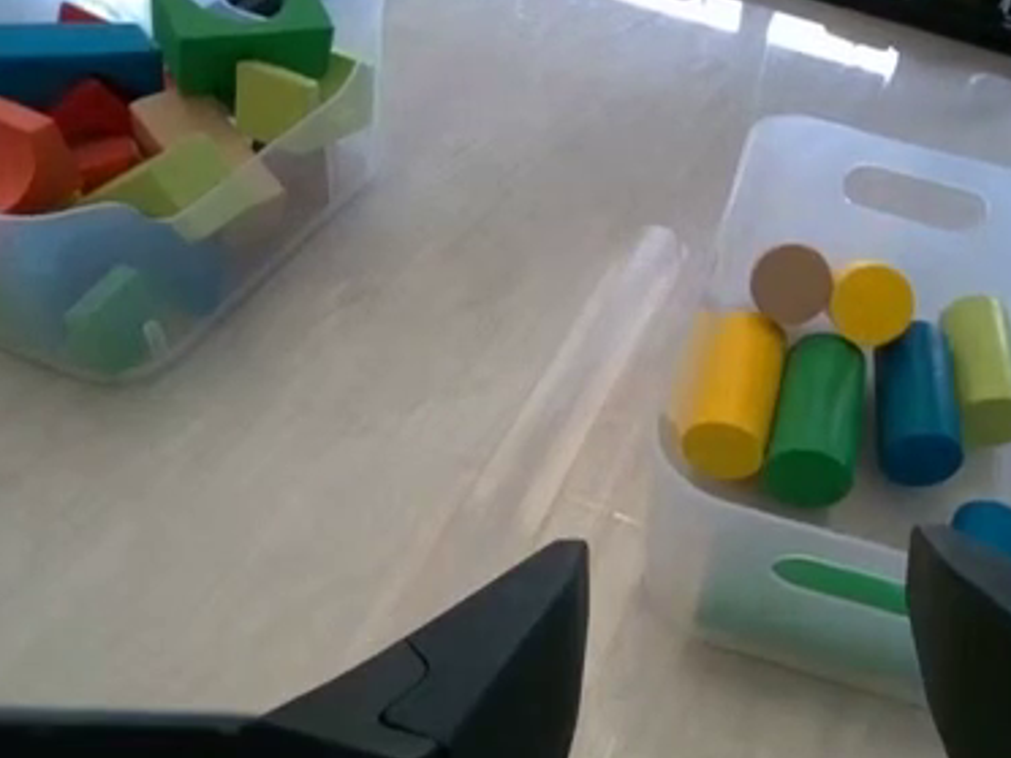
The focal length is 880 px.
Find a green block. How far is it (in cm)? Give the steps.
Pixel: (207, 42)
Endpoints: (159, 42), (333, 35)
Apparent size = sqrt((333 - 159)^2 + (42 - 35)^2) = 174 px
True size: about 6.4 cm
Distance = focal length * true size / apparent size = 880 * 6.4 / 174 = 32.4 cm
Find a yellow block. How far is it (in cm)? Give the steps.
Pixel: (726, 387)
Endpoints: (681, 385), (775, 404)
Apparent size = sqrt((775 - 681)^2 + (404 - 385)^2) = 96 px
True size: about 3.5 cm
Distance = focal length * true size / apparent size = 880 * 3.5 / 96 = 32.1 cm
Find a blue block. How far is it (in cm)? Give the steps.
Pixel: (39, 58)
Endpoints: (63, 25), (65, 93)
Apparent size = sqrt((65 - 63)^2 + (93 - 25)^2) = 68 px
True size: about 2.7 cm
Distance = focal length * true size / apparent size = 880 * 2.7 / 68 = 34.9 cm
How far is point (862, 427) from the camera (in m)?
0.315
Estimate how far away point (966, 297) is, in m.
0.361
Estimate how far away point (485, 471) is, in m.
0.313
